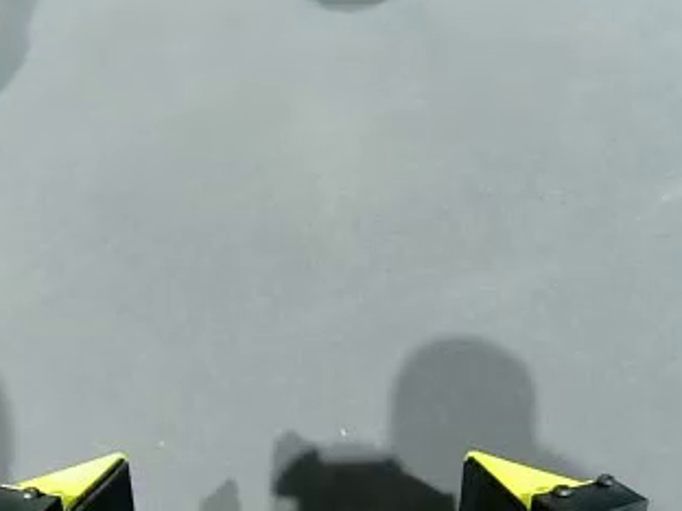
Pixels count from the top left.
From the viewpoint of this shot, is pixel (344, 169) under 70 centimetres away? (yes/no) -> Yes.
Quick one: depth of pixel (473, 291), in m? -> Around 0.243 metres.
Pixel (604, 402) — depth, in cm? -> Around 21.1 centimetres.
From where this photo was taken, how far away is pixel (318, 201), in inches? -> Around 10.8 inches.
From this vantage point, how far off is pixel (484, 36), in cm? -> Around 32.3 centimetres.
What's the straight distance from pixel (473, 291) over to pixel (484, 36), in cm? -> Around 21.1 centimetres.
